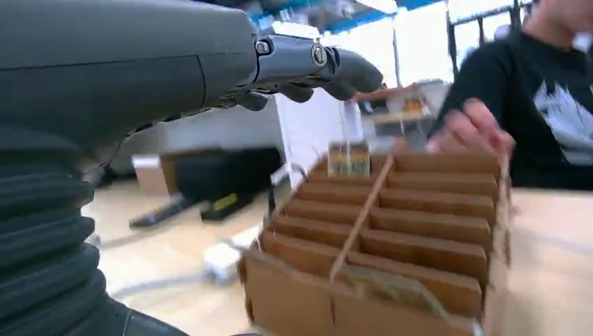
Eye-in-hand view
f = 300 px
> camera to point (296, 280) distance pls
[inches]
9.2 inches
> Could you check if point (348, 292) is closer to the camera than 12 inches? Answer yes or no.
yes
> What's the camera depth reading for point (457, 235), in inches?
8.5 inches
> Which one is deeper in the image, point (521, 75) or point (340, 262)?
point (521, 75)
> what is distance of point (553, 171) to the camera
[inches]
23.0 inches
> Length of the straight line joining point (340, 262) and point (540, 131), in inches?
23.0 inches
